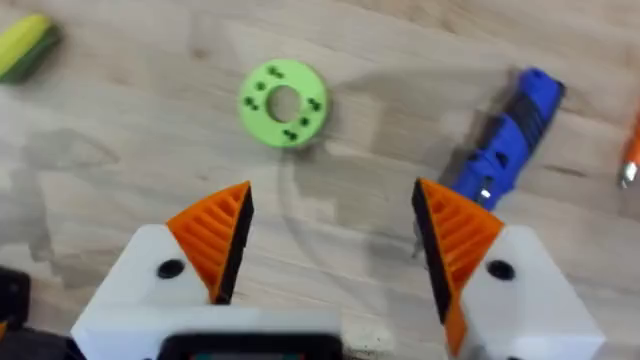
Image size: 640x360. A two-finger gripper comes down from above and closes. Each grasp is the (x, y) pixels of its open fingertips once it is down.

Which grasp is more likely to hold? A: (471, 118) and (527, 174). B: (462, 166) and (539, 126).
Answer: A

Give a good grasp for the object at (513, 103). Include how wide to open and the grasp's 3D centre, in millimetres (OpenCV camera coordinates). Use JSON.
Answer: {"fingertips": [[465, 126], [534, 167]], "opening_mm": 84, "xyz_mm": [180, -28, 375]}

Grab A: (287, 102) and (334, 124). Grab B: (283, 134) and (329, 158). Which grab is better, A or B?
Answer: A

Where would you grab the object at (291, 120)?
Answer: [[285, 103], [285, 154]]

